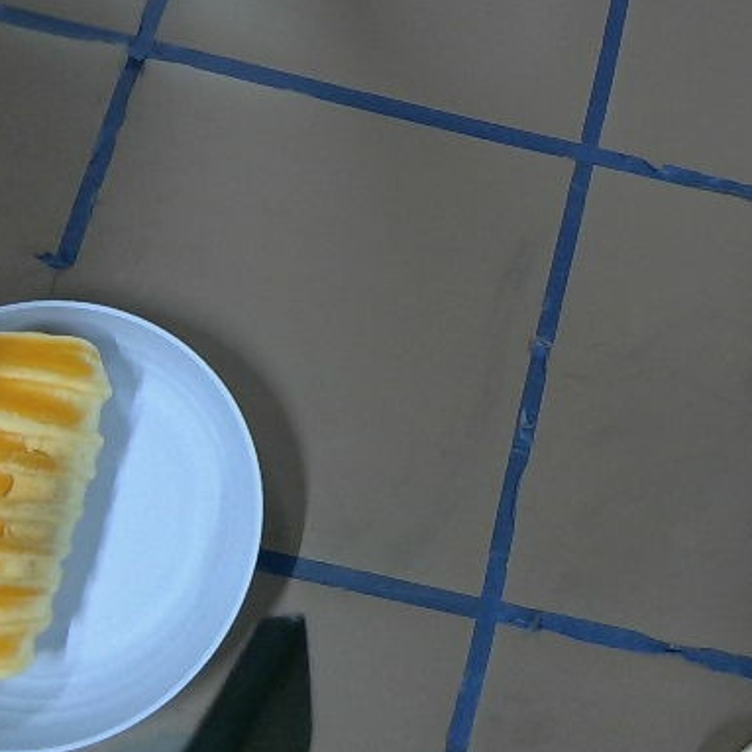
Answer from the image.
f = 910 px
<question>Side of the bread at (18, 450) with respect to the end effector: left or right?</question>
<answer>left</answer>
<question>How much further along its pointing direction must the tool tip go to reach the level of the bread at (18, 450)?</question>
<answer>0.23 m</answer>
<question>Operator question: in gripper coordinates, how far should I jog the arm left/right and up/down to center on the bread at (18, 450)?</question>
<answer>left by 0.23 m, down by 0.03 m</answer>
